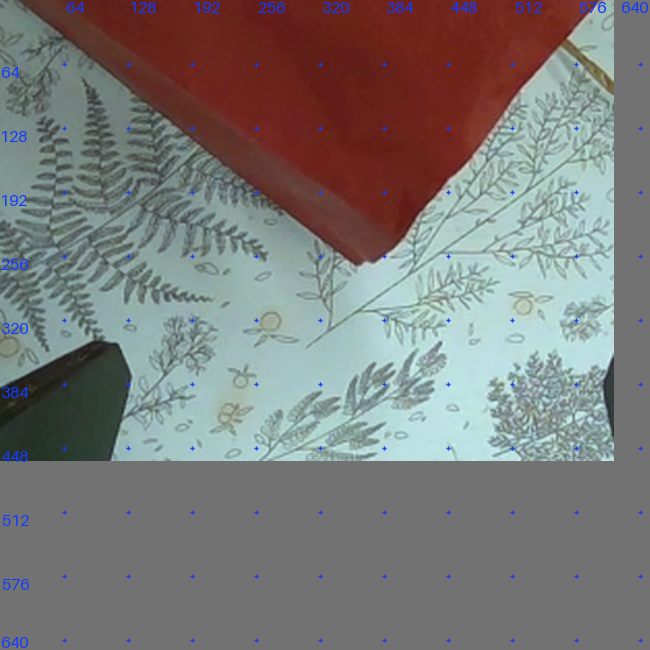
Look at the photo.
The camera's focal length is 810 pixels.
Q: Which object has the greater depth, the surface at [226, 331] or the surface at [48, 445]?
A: Between the surface at [226, 331] and the surface at [48, 445], the one lying at greater depth is the surface at [226, 331].
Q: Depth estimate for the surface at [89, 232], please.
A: Along the camera's viewing axis, the surface at [89, 232] is 33.7cm out.
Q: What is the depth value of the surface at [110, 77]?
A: From the viewpoint of this photo, the surface at [110, 77] is 33.6cm away.
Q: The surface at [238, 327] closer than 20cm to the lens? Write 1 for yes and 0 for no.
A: 0
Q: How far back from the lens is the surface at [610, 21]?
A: Relative to the camera, the surface at [610, 21] sits at a depth of 33.8cm.
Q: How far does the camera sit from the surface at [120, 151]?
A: The distance between the lens and the surface at [120, 151] is 33.7cm.
